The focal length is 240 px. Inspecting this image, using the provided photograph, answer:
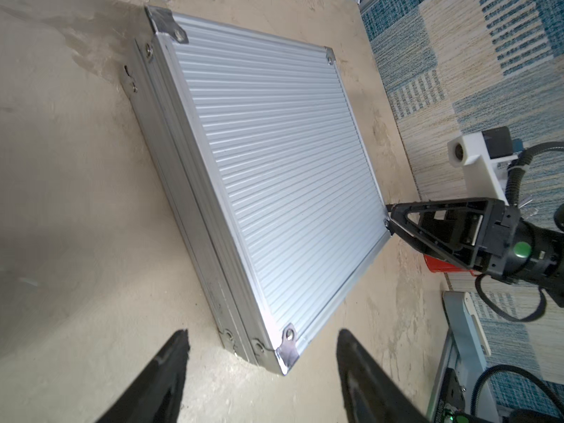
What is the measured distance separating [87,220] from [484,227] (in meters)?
0.34

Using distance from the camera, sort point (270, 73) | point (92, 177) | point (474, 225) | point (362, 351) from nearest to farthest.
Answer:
1. point (362, 351)
2. point (92, 177)
3. point (270, 73)
4. point (474, 225)

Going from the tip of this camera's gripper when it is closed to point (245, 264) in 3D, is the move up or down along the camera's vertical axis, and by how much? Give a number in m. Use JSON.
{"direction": "up", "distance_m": 0.020}

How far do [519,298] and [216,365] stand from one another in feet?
2.24

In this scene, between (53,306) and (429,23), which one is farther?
(429,23)

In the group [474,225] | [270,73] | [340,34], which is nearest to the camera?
[270,73]

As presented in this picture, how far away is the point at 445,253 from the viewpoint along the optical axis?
265mm

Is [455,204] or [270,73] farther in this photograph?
[455,204]

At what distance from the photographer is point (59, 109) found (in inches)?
5.13

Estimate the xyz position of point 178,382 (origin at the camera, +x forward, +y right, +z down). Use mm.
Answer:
(70, -32, 48)

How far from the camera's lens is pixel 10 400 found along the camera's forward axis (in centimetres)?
10.1

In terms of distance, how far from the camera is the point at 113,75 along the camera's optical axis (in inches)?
6.07

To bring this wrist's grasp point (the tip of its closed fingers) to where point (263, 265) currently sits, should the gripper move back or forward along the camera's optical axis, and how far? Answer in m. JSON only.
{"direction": "forward", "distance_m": 0.047}

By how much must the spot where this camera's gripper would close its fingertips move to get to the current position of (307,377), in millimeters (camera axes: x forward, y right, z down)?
(135, 30, 99)

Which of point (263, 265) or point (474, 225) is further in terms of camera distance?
point (474, 225)

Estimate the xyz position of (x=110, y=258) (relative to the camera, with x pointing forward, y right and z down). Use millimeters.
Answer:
(137, -105, 27)

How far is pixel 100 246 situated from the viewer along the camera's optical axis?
0.13 m

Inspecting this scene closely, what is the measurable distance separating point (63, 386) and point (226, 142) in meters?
0.15

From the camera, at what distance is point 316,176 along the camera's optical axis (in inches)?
7.71

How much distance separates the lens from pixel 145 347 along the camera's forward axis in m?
0.14

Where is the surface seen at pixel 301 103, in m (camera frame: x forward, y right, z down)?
(0.201, 0.015, -0.086)

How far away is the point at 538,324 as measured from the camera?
551 mm

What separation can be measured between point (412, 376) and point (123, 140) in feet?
1.55

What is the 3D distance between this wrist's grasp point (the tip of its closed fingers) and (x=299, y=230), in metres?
0.08

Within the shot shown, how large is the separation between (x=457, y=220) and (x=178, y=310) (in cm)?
28.2

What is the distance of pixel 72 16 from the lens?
0.14 metres
